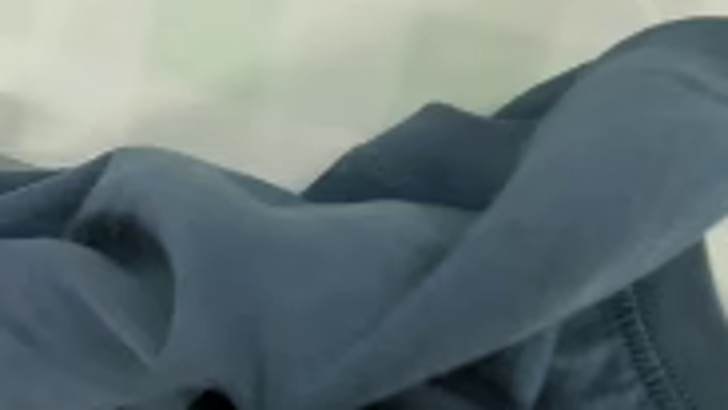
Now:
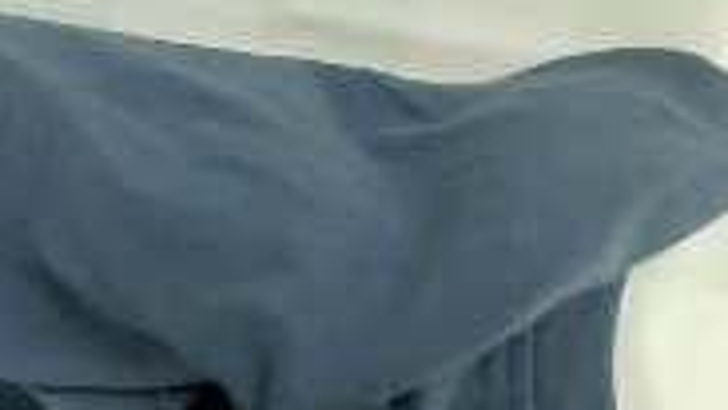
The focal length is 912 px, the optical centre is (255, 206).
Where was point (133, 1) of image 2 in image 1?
out of view
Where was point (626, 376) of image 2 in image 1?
out of view
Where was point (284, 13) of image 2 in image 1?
out of view
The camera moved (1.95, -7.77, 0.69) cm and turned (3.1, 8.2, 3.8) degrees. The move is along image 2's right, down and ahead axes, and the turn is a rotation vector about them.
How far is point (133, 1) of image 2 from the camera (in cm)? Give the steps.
Match in image 1: out of view, so can't triangulate
Depth ≈ 24.1 cm
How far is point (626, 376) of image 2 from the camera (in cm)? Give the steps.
Match in image 1: out of view, so can't triangulate
Depth ≈ 25.1 cm
